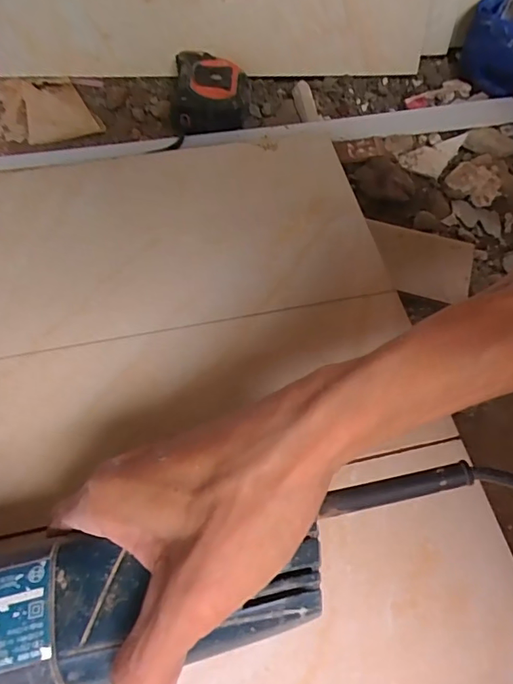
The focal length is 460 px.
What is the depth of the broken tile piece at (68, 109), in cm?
50.9
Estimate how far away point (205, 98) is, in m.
0.485
